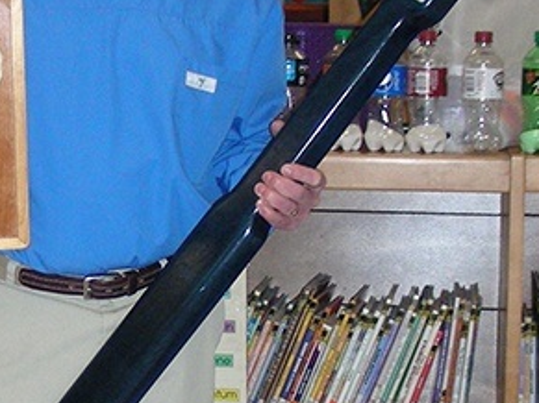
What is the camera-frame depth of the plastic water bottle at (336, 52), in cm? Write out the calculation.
Edges: (345, 27), (323, 73)
Real size parallel to the image plane ≈ 9.0 cm
Size in pixels = sqrt((345 - 323)^2 + (73 - 27)^2) = 51 px
Focal length ≈ 1370 px
Distance = focal length * real size / size in pixels = 1370 * 9.0 / 51 = 241.8 cm
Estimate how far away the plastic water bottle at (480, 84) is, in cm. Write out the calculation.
Edges: (483, 30), (482, 152)
Real size parallel to the image plane ≈ 20.8 cm
Size in pixels = sqrt((483 - 482)^2 + (152 - 30)^2) = 122 px
Distance = focal length * real size / size in pixels = 1370 * 20.8 / 122 = 233.6 cm
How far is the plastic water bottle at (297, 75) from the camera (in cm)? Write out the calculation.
Edges: (291, 32), (295, 105)
Real size parallel to the image plane ≈ 13.5 cm
Size in pixels = sqrt((295 - 291)^2 + (105 - 32)^2) = 73 px
Distance = focal length * real size / size in pixels = 1370 * 13.5 / 73 = 253.4 cm
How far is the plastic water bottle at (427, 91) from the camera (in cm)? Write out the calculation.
Edges: (427, 29), (426, 153)
Real size parallel to the image plane ≈ 21.3 cm
Size in pixels = sqrt((427 - 426)^2 + (153 - 29)^2) = 124 px
Distance = focal length * real size / size in pixels = 1370 * 21.3 / 124 = 235.3 cm
